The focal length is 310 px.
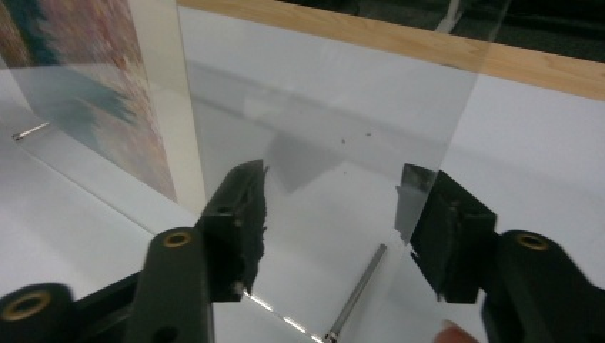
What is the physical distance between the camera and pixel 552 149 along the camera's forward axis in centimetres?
23.1

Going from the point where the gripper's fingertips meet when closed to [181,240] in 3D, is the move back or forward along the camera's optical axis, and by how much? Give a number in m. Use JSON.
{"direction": "back", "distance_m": 0.040}

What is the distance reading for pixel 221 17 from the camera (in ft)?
1.322

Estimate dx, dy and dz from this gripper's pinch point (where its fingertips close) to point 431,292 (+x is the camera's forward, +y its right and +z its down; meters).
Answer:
(0.064, 0.065, 0.062)

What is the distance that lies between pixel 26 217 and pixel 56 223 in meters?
0.026

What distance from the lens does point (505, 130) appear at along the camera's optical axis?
9.68 inches

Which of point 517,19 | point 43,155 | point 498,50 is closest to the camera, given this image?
point 43,155

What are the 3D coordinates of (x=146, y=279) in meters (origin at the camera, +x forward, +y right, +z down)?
(0.060, -0.030, 0.021)

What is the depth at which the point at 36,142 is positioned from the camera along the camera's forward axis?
0.928 feet

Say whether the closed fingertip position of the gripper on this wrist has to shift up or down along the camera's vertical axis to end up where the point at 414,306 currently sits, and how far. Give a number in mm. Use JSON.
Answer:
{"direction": "down", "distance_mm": 69}

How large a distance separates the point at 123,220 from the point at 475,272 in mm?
228

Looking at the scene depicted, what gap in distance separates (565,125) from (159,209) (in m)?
0.321

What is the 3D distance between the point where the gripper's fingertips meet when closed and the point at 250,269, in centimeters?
4.3

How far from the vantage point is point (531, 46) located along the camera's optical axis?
4.488 ft

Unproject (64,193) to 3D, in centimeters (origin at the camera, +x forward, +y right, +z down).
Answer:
(24.4, -18.8, 1.8)

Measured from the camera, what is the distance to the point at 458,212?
0.240ft

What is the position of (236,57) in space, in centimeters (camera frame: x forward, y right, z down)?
(34.1, -7.3, -12.5)

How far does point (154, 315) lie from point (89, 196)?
23.4 cm

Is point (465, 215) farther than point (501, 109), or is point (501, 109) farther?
point (501, 109)

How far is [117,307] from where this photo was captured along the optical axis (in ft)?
0.218

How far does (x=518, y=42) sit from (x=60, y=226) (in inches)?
69.29

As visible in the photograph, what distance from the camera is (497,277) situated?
0.223ft

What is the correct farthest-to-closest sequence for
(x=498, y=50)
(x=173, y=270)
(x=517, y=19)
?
(x=517, y=19), (x=498, y=50), (x=173, y=270)

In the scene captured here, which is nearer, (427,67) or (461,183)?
(461,183)

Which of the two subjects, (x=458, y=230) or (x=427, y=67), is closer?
(x=458, y=230)

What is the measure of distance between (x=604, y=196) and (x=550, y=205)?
37 millimetres

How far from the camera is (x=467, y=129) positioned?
0.820 feet
